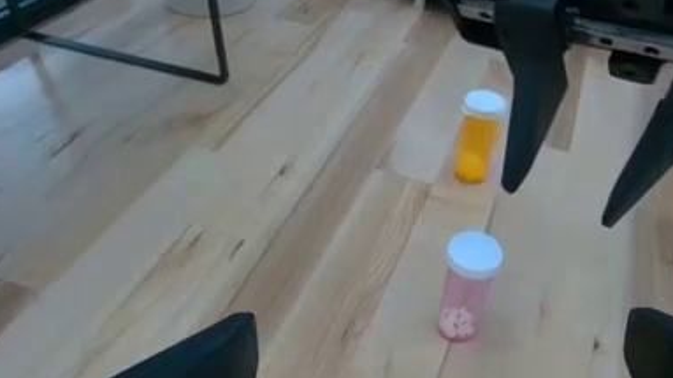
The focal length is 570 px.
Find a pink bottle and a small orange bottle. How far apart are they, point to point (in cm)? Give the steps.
Pink bottle: at (475, 255), depth ≈ 27.1 cm
Small orange bottle: at (485, 106), depth ≈ 36.8 cm
Gap in the image plane ≈ 9.6 cm
Depth gap = 36.8 − 27.1 = 9.7 cm
Total distance = √(gap in the image plane² + depth gap²) = √(9.6² + 9.7²) = 13.6 cm
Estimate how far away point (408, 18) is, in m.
0.59
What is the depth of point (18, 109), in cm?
43.0
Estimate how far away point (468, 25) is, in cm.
29.3
